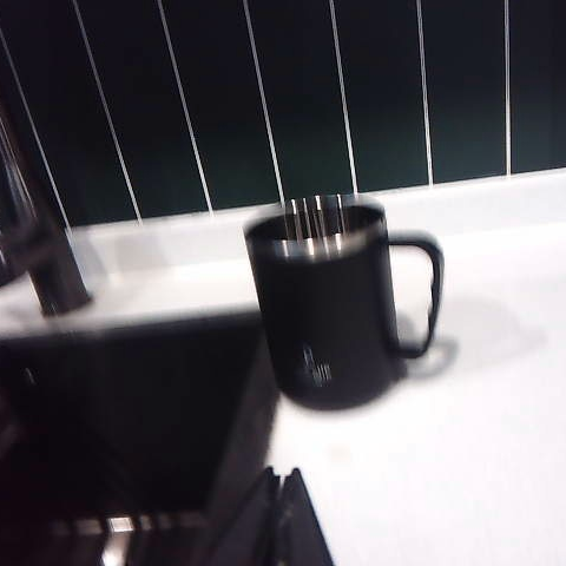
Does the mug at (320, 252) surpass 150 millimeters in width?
no

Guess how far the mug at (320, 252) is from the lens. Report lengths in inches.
around 11.3 inches

